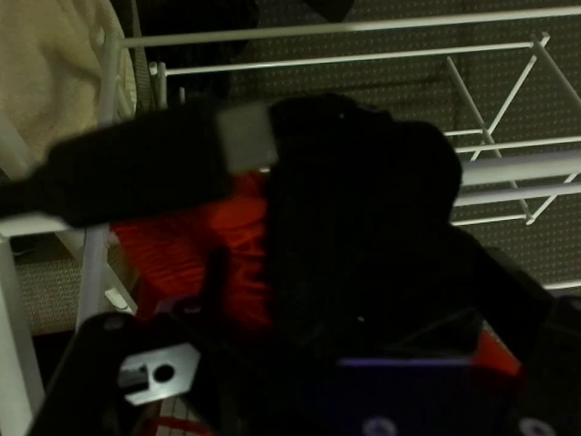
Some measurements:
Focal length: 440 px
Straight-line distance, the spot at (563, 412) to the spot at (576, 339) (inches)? 1.2 inches
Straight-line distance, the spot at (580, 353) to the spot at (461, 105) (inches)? 49.8 inches
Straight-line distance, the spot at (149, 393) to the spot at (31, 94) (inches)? 16.4 inches
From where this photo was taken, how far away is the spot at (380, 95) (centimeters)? 120.5 centimeters
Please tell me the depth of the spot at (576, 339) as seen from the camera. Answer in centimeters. 9.8 centimeters
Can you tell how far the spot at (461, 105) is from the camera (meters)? 1.242 meters
